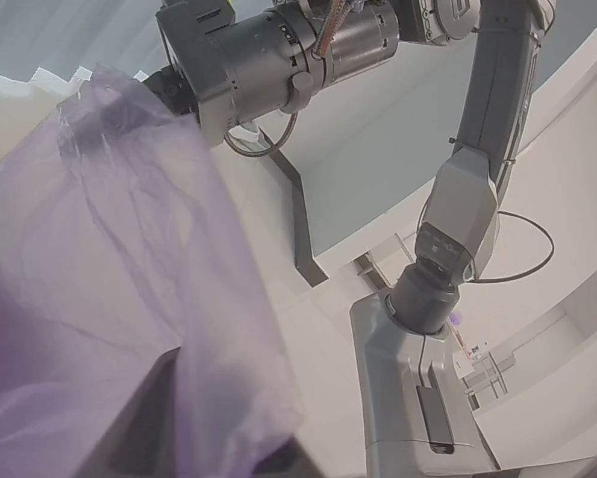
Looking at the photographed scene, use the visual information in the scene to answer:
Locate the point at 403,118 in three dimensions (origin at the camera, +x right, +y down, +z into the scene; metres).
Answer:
(0.662, -0.693, 1.845)

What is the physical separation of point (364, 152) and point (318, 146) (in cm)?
46.9

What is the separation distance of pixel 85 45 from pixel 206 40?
82.2cm

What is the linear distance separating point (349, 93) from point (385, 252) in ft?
3.999

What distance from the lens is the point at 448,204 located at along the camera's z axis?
366mm

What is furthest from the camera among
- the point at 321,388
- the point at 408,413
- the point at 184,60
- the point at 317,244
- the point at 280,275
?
the point at 317,244

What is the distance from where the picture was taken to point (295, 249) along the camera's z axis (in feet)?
5.219

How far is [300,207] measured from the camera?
1916 millimetres

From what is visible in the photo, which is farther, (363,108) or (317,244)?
(363,108)

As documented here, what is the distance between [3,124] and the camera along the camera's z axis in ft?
1.433

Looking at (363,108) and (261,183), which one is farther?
(363,108)

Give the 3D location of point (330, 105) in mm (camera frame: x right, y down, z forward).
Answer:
(260, -914, 2124)

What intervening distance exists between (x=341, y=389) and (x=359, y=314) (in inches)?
34.90

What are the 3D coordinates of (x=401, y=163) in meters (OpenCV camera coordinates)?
(0.511, -0.350, 1.528)

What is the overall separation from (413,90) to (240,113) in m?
2.252

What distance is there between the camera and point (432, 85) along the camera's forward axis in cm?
185.7

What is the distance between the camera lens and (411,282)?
420 mm

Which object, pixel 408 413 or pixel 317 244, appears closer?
pixel 408 413

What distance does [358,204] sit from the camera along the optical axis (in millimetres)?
1538

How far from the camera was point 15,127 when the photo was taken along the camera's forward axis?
465mm

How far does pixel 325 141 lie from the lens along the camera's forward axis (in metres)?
2.246

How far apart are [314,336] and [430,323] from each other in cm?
88.0

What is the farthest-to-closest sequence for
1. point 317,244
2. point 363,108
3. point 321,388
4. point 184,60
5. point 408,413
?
point 363,108 → point 317,244 → point 321,388 → point 408,413 → point 184,60
